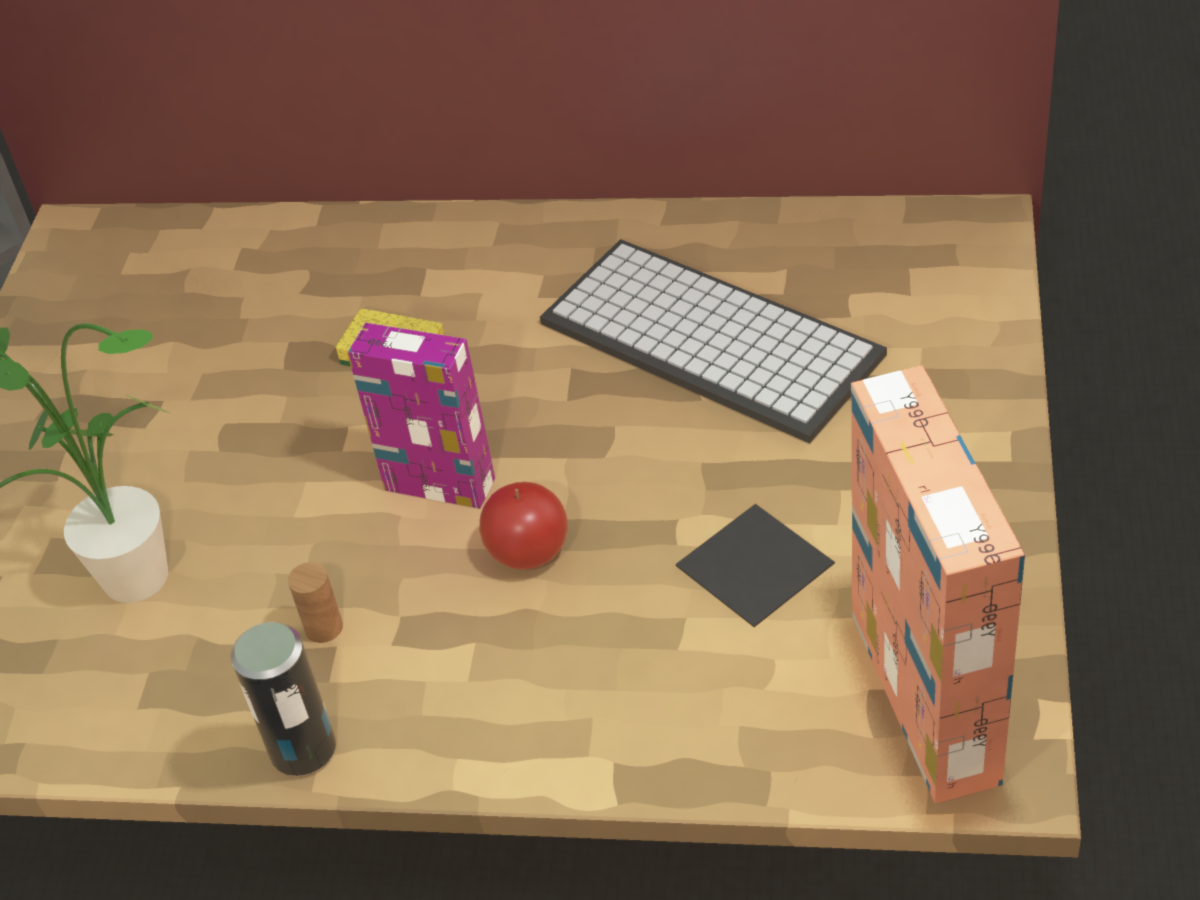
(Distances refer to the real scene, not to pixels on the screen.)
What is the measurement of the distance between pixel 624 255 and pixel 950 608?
0.697 meters

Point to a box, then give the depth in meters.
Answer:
(933,582), 1.237 meters

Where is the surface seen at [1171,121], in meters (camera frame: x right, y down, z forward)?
(0.870, -0.500, 2.868)

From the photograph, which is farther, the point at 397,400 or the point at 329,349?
the point at 329,349

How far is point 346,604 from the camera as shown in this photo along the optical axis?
157.9cm

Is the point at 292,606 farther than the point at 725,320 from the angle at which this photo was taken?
No

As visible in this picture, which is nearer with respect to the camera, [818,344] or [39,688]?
[39,688]

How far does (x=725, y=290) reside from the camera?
1.776 m

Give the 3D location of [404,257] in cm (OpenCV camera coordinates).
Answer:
(-19.5, -19.2, 188.3)

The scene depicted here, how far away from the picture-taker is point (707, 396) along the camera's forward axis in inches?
66.90

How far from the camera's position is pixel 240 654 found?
1.381 metres

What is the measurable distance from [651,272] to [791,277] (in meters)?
0.134

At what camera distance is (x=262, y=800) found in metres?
1.452

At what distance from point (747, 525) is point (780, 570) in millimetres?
57

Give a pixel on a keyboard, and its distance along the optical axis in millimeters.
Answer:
(715, 339), 1731 millimeters

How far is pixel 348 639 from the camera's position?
5.096ft

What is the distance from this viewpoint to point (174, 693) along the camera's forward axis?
1.533 metres

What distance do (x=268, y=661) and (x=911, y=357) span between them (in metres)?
0.669

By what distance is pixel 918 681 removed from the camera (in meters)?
1.347
